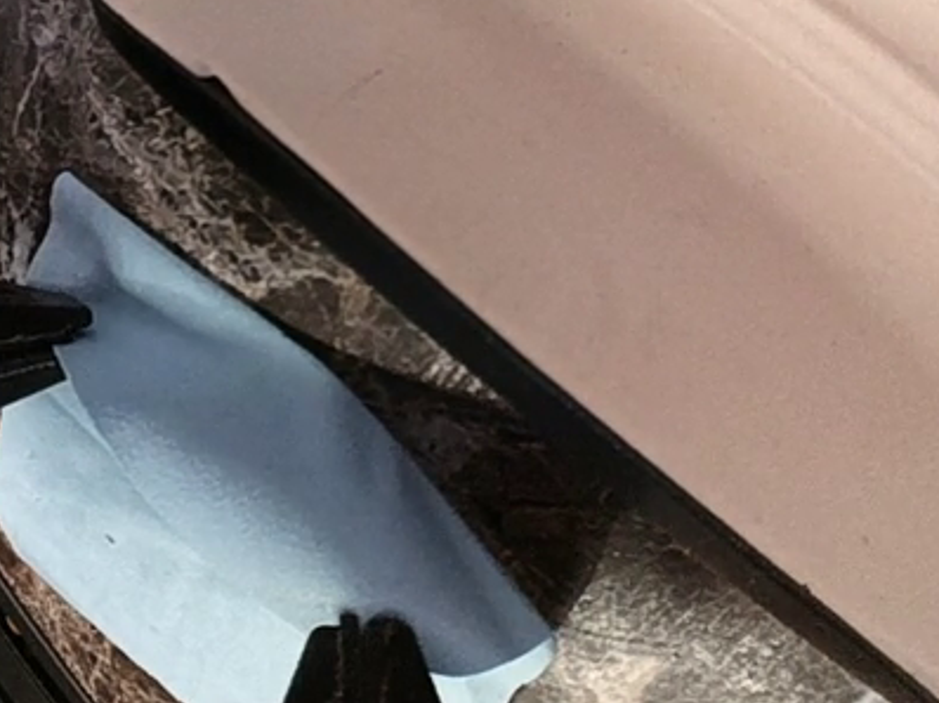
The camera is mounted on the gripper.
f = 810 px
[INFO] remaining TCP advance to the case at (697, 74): 4.0 centimeters
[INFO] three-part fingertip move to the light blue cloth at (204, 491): 2.4 centimeters to the left, 0.4 centimeters up, 2.7 centimeters forward
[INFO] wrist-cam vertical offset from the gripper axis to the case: 6.4 centimeters up
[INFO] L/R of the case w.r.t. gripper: right
